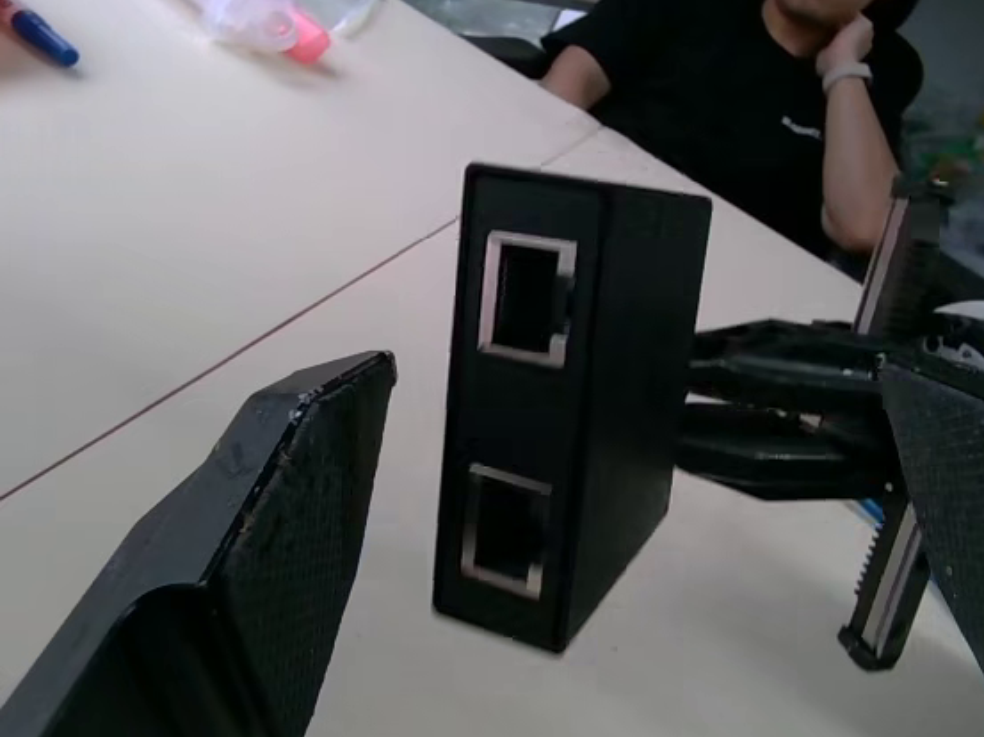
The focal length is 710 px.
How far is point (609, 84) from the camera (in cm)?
87.0
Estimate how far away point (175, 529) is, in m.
0.062
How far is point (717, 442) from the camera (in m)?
0.146
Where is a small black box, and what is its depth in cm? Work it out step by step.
Pixel: (579, 271)
Opposite edges: (527, 641), (590, 183)
Size in the image = √((590 - 527)² + (641 - 183)²) = 462 px
Actual size ≈ 6.1 cm
Depth = focal length × actual size / size in the image = 710 × 6.1 / 462 = 9.4 cm
